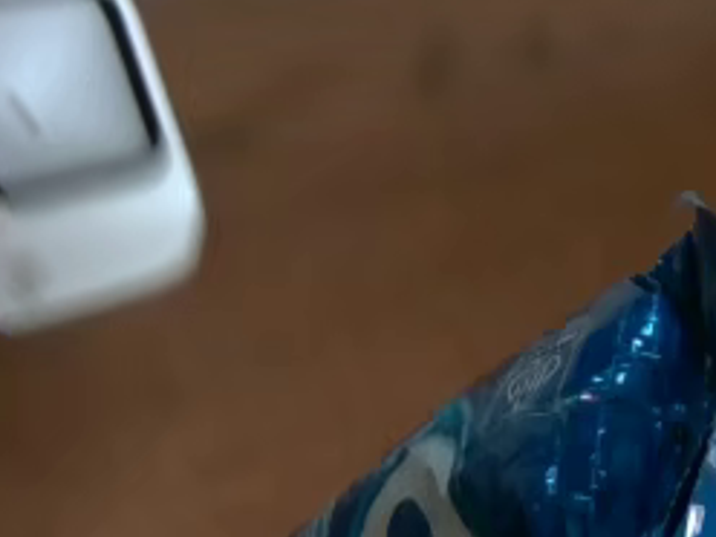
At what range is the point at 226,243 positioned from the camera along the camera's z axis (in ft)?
1.570

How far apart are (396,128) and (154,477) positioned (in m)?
0.234

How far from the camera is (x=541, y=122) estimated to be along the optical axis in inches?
23.05

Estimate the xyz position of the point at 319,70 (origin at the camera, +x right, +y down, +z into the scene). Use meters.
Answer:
(-0.019, -0.110, 0.544)

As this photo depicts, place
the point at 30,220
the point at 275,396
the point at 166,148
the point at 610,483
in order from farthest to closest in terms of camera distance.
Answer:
1. the point at 275,396
2. the point at 166,148
3. the point at 30,220
4. the point at 610,483

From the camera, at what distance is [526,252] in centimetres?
53.8

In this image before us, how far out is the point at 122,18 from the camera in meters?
0.410

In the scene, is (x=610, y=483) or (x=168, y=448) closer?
(x=610, y=483)

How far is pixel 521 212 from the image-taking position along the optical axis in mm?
549

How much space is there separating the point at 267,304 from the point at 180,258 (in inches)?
1.96

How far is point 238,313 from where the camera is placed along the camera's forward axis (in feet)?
1.526

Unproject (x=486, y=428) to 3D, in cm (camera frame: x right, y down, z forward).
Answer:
(1.4, 1.7, 10.0)

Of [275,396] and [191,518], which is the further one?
[275,396]

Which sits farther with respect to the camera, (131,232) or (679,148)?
(679,148)

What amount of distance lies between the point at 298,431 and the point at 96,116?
161 millimetres

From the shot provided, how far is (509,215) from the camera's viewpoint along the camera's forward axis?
54.6 centimetres

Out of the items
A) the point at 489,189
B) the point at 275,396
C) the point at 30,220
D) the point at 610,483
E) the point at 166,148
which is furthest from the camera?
the point at 489,189

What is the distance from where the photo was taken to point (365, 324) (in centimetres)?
48.4

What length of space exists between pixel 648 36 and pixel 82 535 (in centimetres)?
49.3

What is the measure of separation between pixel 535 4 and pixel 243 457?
36.8 centimetres

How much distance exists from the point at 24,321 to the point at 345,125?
19.4 cm

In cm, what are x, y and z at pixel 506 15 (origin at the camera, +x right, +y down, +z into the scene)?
(9.8, -16.6, 61.6)

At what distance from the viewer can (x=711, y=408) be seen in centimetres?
8.5
